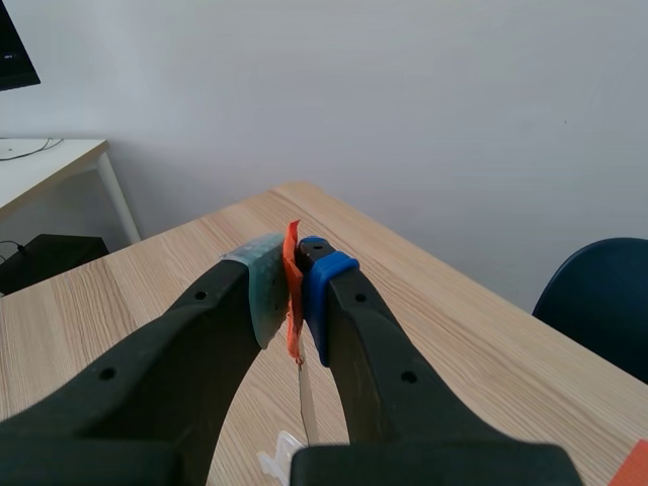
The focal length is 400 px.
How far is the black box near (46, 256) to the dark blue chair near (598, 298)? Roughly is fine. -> 1370 mm
